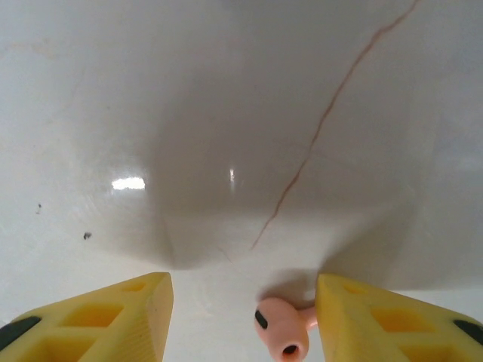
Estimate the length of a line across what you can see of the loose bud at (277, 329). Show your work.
Physical size ~ 1.8 cm
Edges: (255, 324), (308, 337)
Apparent size = sqrt((308 - 255)**2 + (337 - 324)**2) = 55 px
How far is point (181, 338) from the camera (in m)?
0.122
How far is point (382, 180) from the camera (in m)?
0.072
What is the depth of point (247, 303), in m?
0.104
